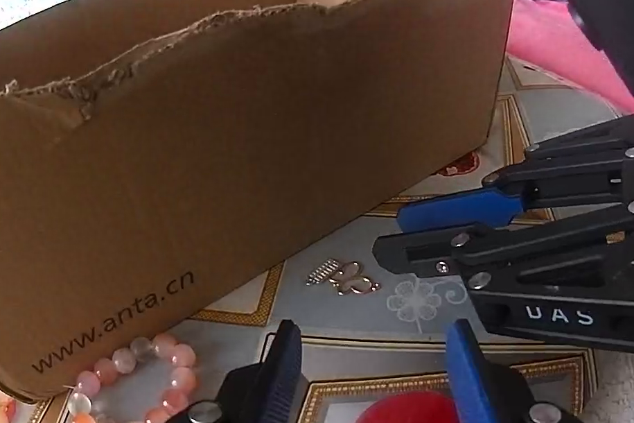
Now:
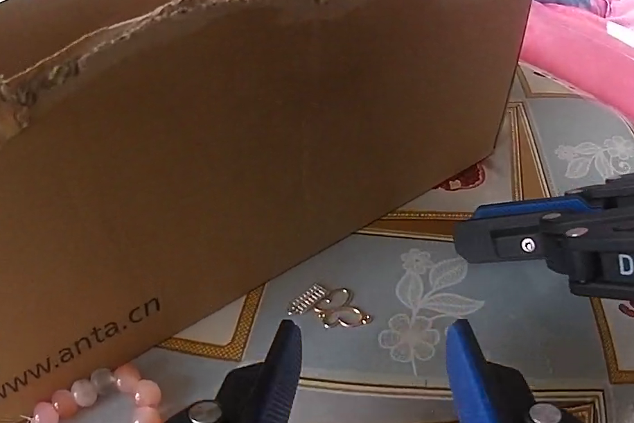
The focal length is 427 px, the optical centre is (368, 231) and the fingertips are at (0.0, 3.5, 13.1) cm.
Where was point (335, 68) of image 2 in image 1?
[340, 71]
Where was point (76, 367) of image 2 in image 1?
[118, 336]
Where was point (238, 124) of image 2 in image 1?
[261, 120]
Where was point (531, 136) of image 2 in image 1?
[522, 125]
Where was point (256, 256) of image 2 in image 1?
[277, 235]
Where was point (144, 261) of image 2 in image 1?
[182, 238]
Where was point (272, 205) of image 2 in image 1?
[291, 190]
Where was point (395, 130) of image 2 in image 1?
[395, 124]
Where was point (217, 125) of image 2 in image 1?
[244, 121]
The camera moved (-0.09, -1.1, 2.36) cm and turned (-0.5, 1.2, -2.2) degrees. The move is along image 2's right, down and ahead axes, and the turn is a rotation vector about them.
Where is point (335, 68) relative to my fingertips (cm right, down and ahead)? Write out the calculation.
Same point in image 1: (340, 71)
Lens distortion: small
Without the rotation = (340, 71) rotated by (0.5, -1.2, 2.2) degrees = (337, 65)
Shift in y = 65 - 68 = -3 px, too small to triangulate
Depth by eye ≈ 12.9 cm
Right of the camera ≈ -1.1 cm
Down from the camera ≈ -5.2 cm
From the fingertips = (right, down, depth) - fingertips = (-1.1, -5.2, 12.9) - (0.0, 3.5, 13.1) = (-1.1, -8.7, -0.2) cm
Would the fingertips close on that exact spot? no
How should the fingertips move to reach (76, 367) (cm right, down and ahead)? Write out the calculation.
Same point in image 1: (118, 336)
Lens distortion: too large to triangulate
Depth by eye ≈ 11.8 cm
Right of the camera ≈ -10.2 cm
Down from the camera ≈ 4.7 cm
From the fingertips = (right, down, depth) - fingertips = (-10.2, 4.7, 11.8) - (0.0, 3.5, 13.1) = (-10.2, 1.2, -1.3) cm
Would the fingertips close on that exact spot? no
